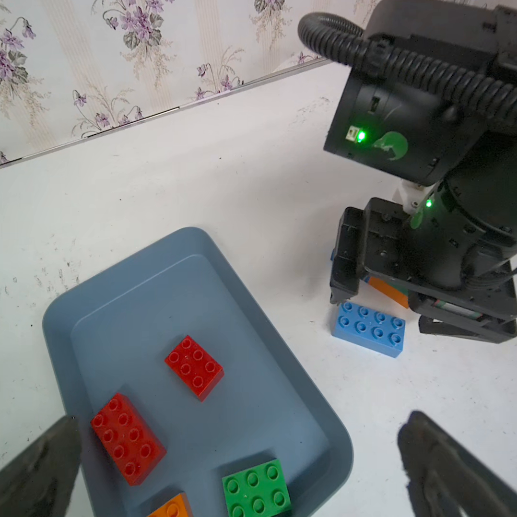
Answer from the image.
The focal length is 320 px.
1. A curtain drawn sideways across the camera's view hides the orange brick located at (x=173, y=515) sooner than the green brick located at (x=256, y=495). Was it drawn from the right or left?
1) right 2) left
2
2. To approach the green brick located at (x=256, y=495) from the side facing the orange brick located at (x=173, y=515), do I come in from the right or left, in the camera view?
1) left 2) right
1
3. If I push the blue square brick located at (x=365, y=327) from its right side, will it move away from the centre or toward the centre of the photo?
1) toward the centre 2) away from the centre
1
